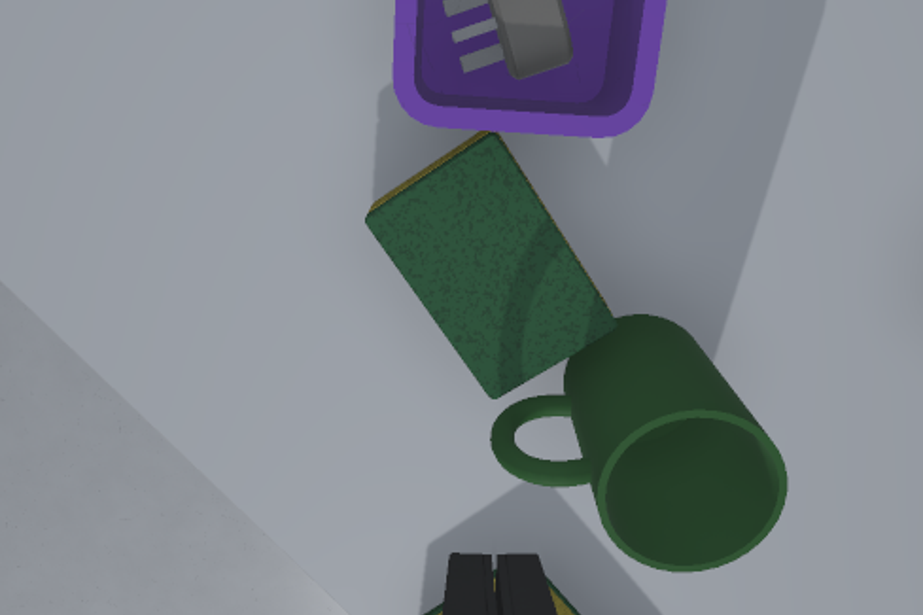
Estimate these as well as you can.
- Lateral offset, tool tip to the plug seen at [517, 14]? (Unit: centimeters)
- Right by 1.9 centimeters
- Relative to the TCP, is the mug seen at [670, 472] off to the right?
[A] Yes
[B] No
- [A] Yes
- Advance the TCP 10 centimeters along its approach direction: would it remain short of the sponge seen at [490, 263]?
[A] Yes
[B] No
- [A] Yes
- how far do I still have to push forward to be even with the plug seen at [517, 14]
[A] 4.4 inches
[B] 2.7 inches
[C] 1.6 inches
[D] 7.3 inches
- [D] 7.3 inches
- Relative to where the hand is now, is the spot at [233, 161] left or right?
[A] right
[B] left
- [B] left
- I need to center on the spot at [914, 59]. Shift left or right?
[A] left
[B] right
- [B] right
